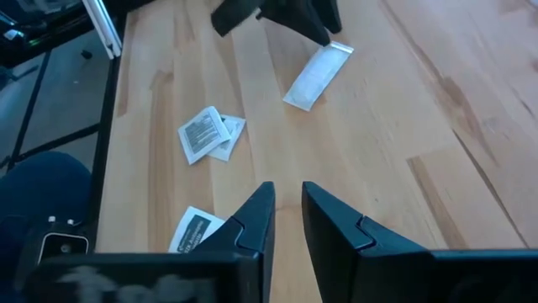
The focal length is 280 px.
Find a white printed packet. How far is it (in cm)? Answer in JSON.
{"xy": [203, 133], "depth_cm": 30.4}
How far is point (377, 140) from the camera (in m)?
0.242
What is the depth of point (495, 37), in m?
0.250
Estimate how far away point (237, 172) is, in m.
0.272
